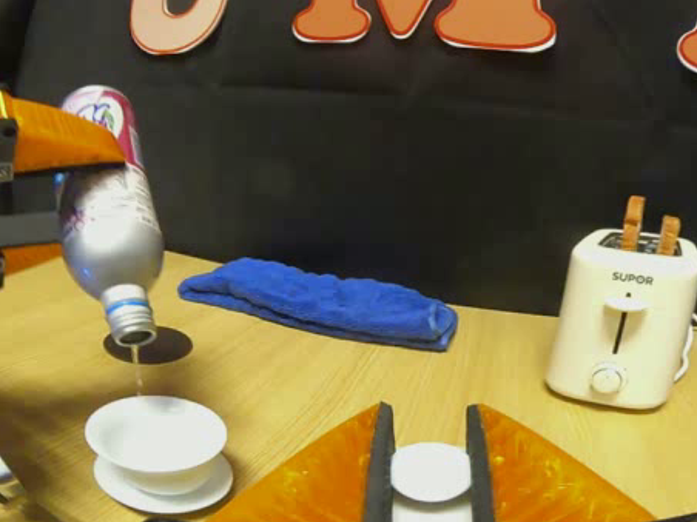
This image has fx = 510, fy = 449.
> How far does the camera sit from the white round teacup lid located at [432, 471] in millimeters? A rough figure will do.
119 mm.
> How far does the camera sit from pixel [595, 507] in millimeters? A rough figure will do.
88 mm.
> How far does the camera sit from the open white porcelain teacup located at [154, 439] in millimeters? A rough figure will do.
249 mm.
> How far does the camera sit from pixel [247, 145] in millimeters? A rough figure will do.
733 mm.
